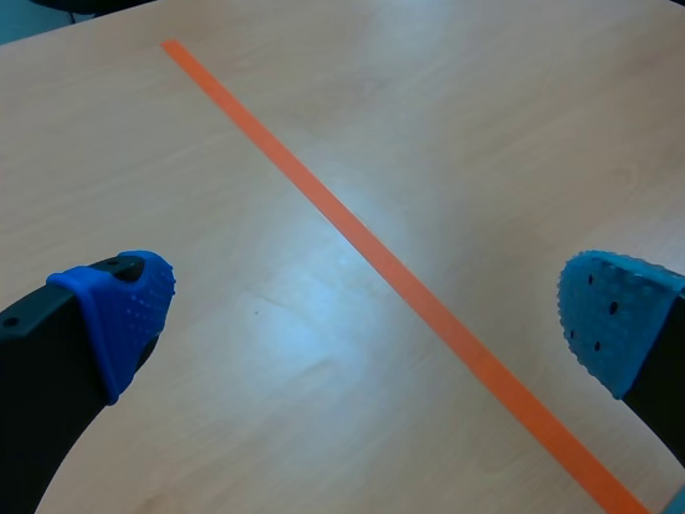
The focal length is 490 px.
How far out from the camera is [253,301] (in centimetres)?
33.7

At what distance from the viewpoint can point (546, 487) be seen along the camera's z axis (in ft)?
0.904

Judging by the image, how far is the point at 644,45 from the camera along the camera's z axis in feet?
1.767

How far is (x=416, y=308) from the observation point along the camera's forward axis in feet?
1.111

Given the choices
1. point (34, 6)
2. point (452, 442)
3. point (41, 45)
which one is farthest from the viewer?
point (34, 6)

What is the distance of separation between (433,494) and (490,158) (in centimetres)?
27.9

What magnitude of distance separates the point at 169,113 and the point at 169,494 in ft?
1.072

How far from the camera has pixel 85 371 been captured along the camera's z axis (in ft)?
0.284

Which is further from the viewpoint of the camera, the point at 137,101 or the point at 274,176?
the point at 137,101

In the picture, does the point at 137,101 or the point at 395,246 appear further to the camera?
the point at 137,101

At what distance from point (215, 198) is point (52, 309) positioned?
320 mm

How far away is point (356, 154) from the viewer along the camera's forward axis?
423 millimetres

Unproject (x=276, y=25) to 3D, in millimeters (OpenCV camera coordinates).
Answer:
(-74, -258, 536)

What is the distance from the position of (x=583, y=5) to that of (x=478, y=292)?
0.444m

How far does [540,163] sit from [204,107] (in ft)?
1.011

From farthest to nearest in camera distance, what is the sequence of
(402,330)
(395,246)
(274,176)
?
1. (274,176)
2. (395,246)
3. (402,330)

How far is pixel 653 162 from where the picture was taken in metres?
0.434

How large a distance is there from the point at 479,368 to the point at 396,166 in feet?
0.603

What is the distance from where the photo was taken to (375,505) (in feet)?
0.874

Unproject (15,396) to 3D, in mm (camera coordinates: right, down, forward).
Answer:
(-49, 21, 71)

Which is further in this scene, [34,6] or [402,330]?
[34,6]

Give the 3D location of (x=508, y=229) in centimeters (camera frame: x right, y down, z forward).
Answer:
(12.8, -2.2, 38.3)

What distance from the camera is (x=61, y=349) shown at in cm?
8.0
